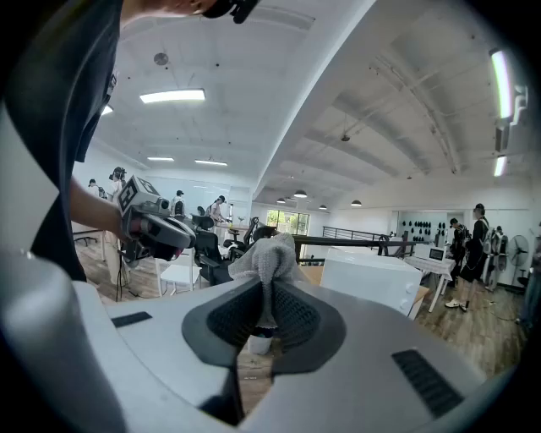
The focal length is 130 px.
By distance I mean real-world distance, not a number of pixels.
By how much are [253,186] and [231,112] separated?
3.321 meters

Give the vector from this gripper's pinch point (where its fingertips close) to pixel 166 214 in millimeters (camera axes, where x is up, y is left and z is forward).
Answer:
(59, 208, 121)

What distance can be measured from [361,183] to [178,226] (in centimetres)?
751.0

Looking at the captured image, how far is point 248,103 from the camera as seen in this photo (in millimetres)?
2459

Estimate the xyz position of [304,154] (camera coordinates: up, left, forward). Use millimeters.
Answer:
(2349, -1314, 4420)

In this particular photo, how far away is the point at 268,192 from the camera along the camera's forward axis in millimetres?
6635

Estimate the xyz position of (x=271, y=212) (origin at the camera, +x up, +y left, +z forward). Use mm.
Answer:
(240, -120, 6629)

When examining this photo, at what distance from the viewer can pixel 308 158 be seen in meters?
4.632

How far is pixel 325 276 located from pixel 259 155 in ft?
17.433

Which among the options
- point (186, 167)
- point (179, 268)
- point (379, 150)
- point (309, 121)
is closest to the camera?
point (309, 121)

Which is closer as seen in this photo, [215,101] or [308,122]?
[308,122]

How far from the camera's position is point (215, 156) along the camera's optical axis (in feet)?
16.732

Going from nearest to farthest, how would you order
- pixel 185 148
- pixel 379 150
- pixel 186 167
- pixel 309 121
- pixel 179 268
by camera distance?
pixel 309 121, pixel 179 268, pixel 379 150, pixel 185 148, pixel 186 167

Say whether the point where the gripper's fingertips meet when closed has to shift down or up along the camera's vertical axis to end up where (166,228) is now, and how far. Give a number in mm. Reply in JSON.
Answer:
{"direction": "up", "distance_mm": 34}

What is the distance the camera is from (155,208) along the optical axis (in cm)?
20.5

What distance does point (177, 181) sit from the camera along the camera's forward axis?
5.211 m

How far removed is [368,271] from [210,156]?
6353 millimetres

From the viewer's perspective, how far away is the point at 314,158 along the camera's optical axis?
14.912ft

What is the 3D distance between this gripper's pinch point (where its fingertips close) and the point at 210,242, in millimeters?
1637

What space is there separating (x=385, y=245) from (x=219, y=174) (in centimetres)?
636.4

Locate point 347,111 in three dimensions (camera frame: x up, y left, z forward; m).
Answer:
(2.234, -1.631, 2.000)

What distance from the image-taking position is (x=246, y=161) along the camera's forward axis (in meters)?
5.417

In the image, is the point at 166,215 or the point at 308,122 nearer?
the point at 166,215

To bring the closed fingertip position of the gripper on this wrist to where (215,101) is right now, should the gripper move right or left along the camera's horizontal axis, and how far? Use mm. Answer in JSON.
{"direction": "left", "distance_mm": 1300}

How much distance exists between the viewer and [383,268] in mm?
416

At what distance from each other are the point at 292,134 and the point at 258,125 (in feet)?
8.576

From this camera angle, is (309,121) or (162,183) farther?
(162,183)
